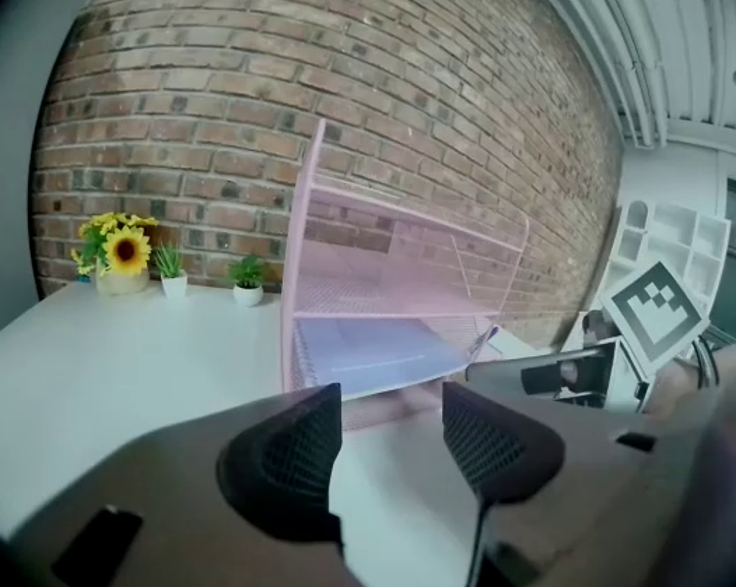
From the camera, pixel (213, 284) is more distant than pixel (220, 183) by 75 mm.
The camera sees pixel (463, 418) at a depth of 74 mm.
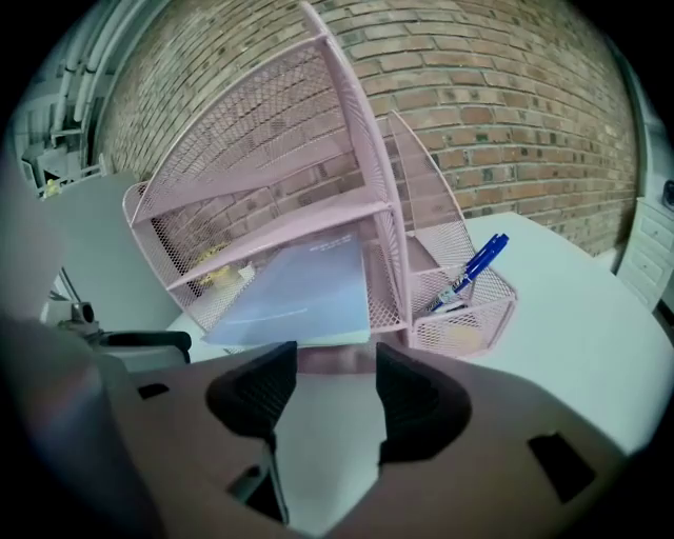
From the camera, pixel (218, 220) is more distant than the blue pen located at (476, 266) by 403 mm.
The camera sees pixel (408, 357) at a depth of 68 mm.
